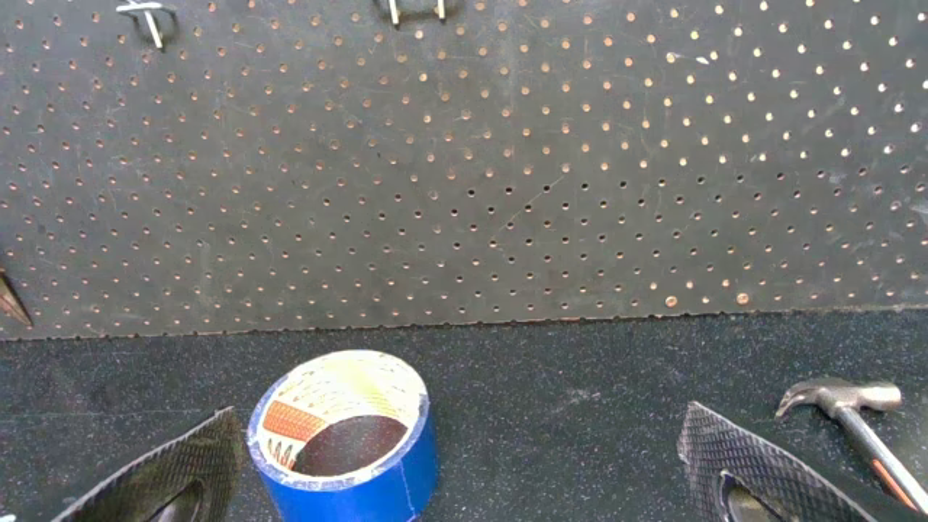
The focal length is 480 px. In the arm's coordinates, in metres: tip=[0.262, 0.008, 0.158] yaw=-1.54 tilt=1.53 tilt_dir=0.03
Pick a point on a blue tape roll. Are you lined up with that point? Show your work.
Blue tape roll: at (382, 493)
Where the gripper would land, going straight down: below the image
Offset right in the image ≈ -0.048 m
Offset up in the image ≈ 0.068 m
Image right, in the arm's axes = (cos(yaw), sin(yaw)) = (cos(-1.54), sin(-1.54)) = (0.031, -1.000)
Image up, in the arm's axes = (-sin(yaw), cos(yaw)) = (1.000, 0.031)
Move = offset right × image right + offset up × image up = -0.048 × (0.031, -1.000) + 0.068 × (1.000, 0.031) = (0.067, 0.050) m
Target = tip + move = (0.262, 0.008) + (0.067, 0.050) = (0.329, 0.058) m
Distance to move = √(0.067² + 0.050²) = 0.084 m
Lined up (within 0.02 m)? 0.084 ≥ 0.02, so no
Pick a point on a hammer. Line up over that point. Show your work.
Hammer: at (838, 396)
Where the gripper would land, going straight down: below the image
Offset right in the image ≈ 0.205 m
Offset up in the image ≈ 0.129 m
Image right, in the arm's axes = (cos(yaw), sin(yaw)) = (cos(-1.54), sin(-1.54)) = (0.031, -1.000)
Image up, in the arm's axes = (-sin(yaw), cos(yaw)) = (1.000, 0.031)
Move = offset right × image right + offset up × image up = 0.205 × (0.031, -1.000) + 0.129 × (1.000, 0.031) = (0.135, -0.201) m
Target = tip + move = (0.262, 0.008) + (0.135, -0.201) = (0.397, -0.193) m
Distance to move = √(0.135² + (-0.201)²) = 0.242 m
Already lined up (within 0.02 m)? 0.242 ≥ 0.02, so no
